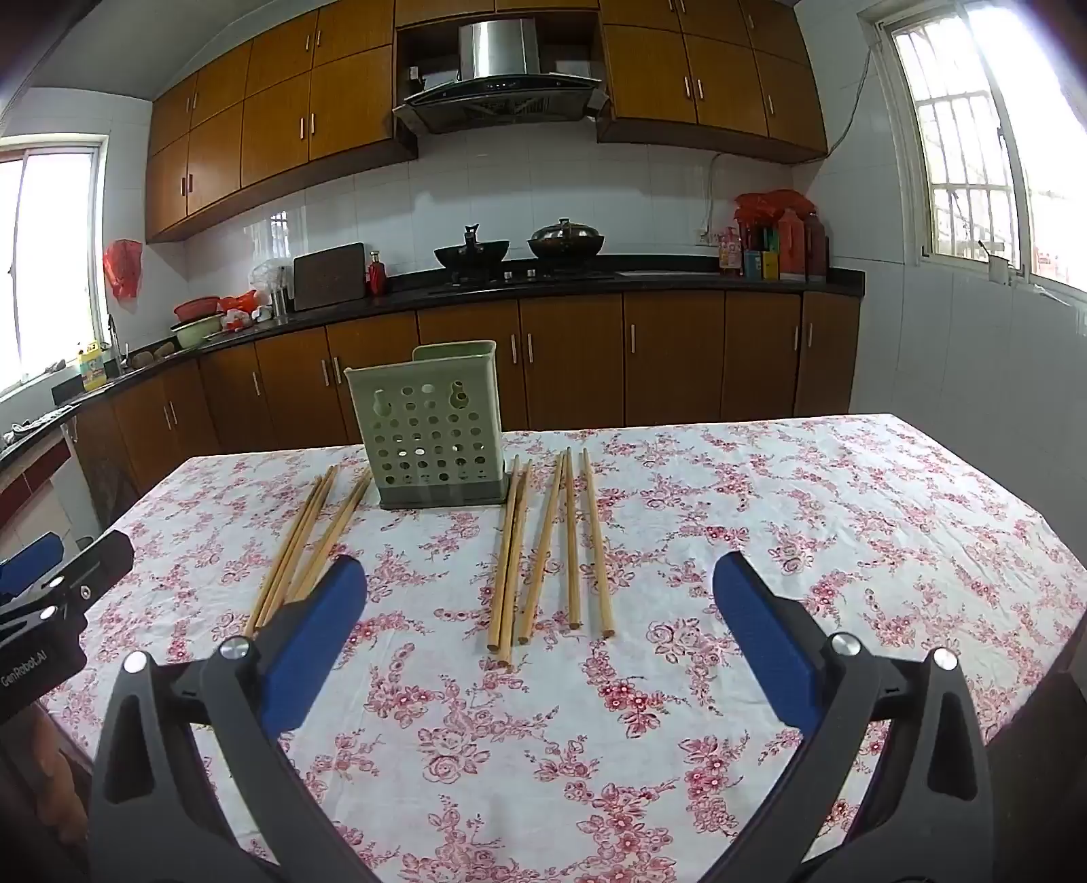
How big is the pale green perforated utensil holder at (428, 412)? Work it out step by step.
Physical span ~ 15.2 cm
Opposite edges: (418, 347), (433, 506)
Span in pixels = sqrt((433 - 418)**2 + (506 - 347)**2) = 160 px
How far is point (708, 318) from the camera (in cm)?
143.4
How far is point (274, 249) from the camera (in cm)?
172.7
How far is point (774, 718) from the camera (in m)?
0.16
